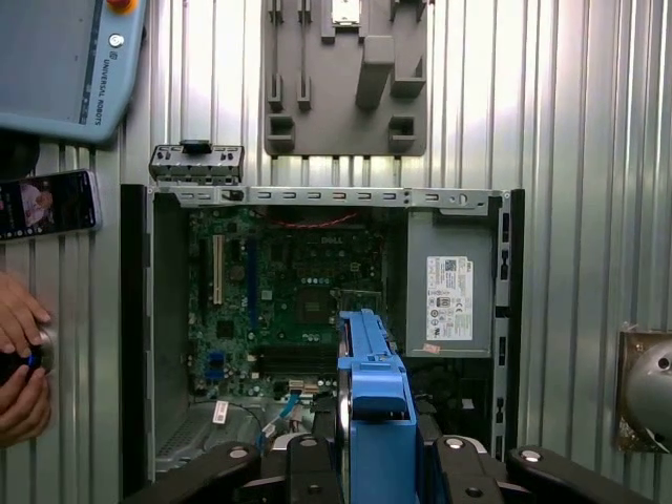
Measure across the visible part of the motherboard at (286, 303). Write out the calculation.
Actual span ≈ 24.6 cm
Opposite edges: (189, 302), (384, 305)
Apparent span = sqrt((384 - 189)^2 + (305 - 302)^2) = 195 px
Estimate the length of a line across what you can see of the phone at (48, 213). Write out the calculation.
Actual span ≈ 7.5 cm
Opposite edges: (44, 176), (51, 235)
Apparent span = sqrt((51 - 44)^2 + (235 - 176)^2) = 59 px
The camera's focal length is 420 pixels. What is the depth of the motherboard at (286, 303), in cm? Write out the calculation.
Distance = focal length * actual span / apparent span = 420 * 24.6 / 195 = 53.0 cm
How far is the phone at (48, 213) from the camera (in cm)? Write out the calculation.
Distance = focal length * actual span / apparent span = 420 * 7.5 / 59 = 53.4 cm
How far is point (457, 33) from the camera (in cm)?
53.5
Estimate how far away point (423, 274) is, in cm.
38.3
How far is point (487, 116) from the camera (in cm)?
53.9
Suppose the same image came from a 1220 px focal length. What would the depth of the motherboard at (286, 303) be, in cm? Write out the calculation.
Distance = focal length * actual span / apparent span = 1220 * 24.6 / 195 = 153.9 cm
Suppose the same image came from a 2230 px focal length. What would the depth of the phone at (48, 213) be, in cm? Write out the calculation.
Distance = focal length * actual span / apparent span = 2230 * 7.5 / 59 = 283.5 cm
